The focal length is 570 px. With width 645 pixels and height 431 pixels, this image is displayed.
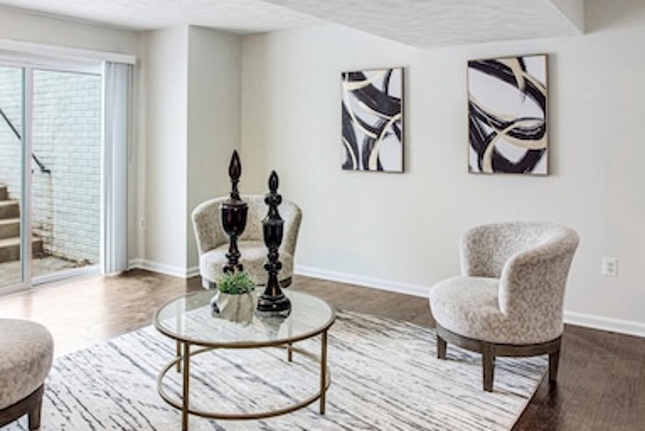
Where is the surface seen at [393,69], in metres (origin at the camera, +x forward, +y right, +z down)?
(4.59, 0.58, -1.20)

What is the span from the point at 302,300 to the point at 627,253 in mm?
2273

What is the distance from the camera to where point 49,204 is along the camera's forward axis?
4.95 meters

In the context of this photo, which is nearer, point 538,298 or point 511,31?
point 538,298

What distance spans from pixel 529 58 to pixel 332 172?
6.26 ft

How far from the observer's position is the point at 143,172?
549 centimetres

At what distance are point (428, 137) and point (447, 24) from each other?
1227 millimetres

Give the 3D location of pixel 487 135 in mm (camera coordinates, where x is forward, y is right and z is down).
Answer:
(4210, 1224, -601)

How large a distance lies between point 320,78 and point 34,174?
8.58ft

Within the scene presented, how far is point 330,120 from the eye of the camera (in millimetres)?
5036

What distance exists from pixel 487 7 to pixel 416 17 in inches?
16.5

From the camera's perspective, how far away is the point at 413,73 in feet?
14.9

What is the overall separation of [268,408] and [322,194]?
2.69 meters

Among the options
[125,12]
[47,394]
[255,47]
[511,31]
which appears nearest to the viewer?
[47,394]

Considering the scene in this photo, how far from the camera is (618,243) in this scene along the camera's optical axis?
3870mm

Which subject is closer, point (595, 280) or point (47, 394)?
point (47, 394)

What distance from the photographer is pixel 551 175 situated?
4049mm

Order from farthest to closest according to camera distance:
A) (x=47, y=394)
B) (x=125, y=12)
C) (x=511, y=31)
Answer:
(x=125, y=12), (x=511, y=31), (x=47, y=394)

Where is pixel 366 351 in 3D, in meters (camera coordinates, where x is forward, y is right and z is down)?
(3.47, 0.26, 0.81)

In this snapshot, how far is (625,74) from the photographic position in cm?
372

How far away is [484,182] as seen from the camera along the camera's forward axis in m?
4.32

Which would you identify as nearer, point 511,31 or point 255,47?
point 511,31

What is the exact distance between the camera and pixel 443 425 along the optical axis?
2.62 meters
